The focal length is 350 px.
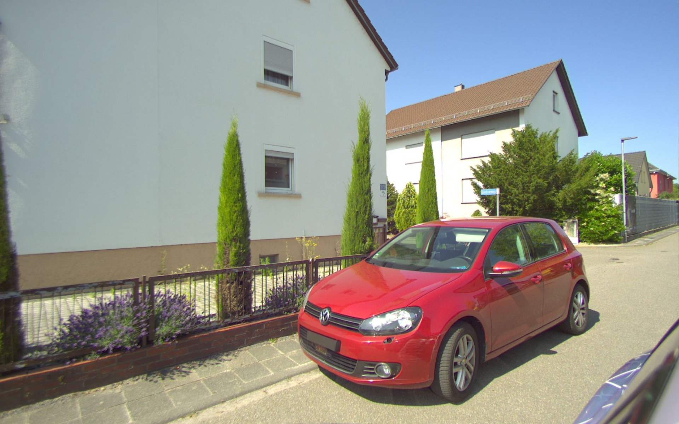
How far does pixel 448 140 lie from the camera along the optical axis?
23303mm

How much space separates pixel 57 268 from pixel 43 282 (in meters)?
0.29

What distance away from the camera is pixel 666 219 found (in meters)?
25.9

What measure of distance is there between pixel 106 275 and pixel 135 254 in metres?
0.59

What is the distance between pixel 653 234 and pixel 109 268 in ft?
86.4

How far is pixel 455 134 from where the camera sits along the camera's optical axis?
22912 mm

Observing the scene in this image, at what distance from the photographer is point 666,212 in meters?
25.9

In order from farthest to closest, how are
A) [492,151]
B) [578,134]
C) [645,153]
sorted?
[645,153], [578,134], [492,151]

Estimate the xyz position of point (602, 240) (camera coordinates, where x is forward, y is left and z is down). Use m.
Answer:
(16.45, -12.54, 1.45)

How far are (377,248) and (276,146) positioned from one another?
5.50 metres

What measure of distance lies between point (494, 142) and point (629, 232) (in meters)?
7.92

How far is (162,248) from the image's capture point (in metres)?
7.34

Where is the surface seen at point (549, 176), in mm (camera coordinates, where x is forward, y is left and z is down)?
(16755, -10238, -1463)

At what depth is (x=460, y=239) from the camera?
13.3ft

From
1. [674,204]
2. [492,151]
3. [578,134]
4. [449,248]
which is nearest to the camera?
[449,248]

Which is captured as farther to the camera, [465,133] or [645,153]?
[645,153]

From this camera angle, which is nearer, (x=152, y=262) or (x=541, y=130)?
(x=152, y=262)

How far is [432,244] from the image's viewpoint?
5060 mm

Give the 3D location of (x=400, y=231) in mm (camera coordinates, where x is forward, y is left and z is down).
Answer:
(4659, -871, 297)

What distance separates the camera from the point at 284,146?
929 cm

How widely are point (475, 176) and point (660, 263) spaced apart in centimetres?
1296

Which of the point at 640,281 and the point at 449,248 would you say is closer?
the point at 449,248

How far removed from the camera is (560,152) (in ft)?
62.8
